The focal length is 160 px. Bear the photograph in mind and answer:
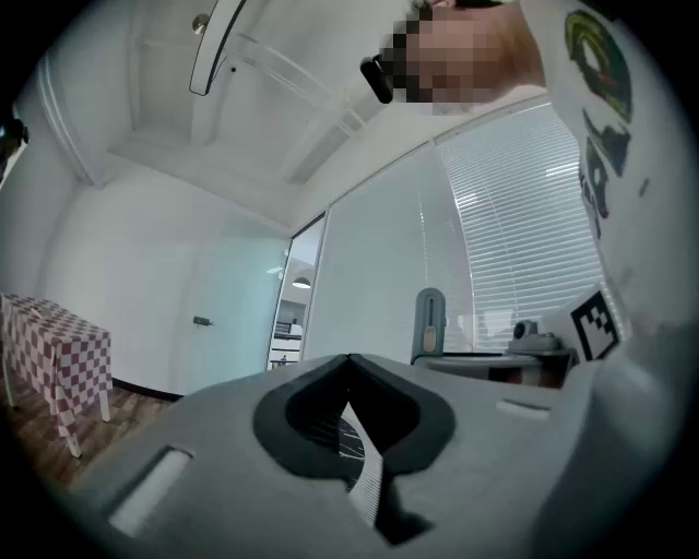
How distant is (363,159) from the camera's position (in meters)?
1.45

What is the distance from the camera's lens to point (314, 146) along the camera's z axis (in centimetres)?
209.9

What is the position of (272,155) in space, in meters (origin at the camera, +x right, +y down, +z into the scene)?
(-1.245, -1.957, 2.175)

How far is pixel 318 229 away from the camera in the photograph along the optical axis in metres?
2.05

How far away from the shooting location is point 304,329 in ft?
4.40

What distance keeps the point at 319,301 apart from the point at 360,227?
0.66m

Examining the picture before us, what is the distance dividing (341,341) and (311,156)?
8.904 ft

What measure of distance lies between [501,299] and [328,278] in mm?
1103

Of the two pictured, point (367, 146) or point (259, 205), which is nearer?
point (367, 146)

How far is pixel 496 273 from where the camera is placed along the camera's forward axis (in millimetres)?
501

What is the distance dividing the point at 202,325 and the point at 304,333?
4.100 feet

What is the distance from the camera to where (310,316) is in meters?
1.33

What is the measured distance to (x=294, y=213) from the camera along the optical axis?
8.587 feet

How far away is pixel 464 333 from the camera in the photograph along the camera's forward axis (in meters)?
0.53

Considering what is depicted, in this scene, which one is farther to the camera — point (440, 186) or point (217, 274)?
point (217, 274)

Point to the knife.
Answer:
[429, 322]

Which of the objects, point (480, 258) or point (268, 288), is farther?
point (268, 288)

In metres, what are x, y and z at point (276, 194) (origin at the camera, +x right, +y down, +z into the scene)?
(-1.198, -1.345, 2.436)
